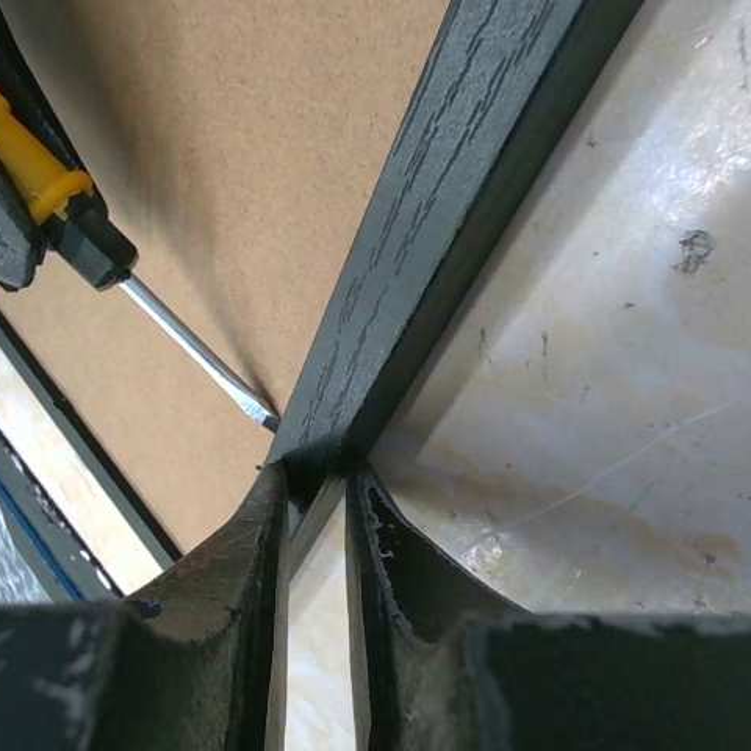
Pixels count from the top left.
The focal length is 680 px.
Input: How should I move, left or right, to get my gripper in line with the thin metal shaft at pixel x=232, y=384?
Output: The answer is left.
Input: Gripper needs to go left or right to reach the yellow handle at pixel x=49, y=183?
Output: My answer: left.
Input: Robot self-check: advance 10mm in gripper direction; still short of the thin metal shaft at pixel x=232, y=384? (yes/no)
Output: Yes
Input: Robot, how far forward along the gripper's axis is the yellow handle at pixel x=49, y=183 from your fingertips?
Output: Approx. 0.035m.
